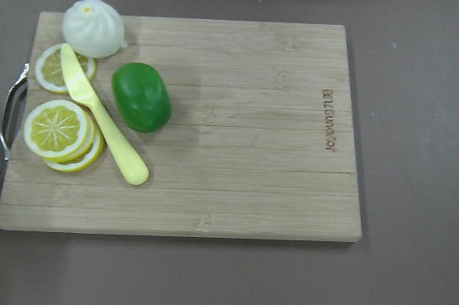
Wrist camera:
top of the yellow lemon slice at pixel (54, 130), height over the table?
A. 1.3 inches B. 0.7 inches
A

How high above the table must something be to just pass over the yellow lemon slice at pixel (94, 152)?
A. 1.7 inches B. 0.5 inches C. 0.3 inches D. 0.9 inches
D

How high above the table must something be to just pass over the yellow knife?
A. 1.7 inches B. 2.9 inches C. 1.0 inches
C

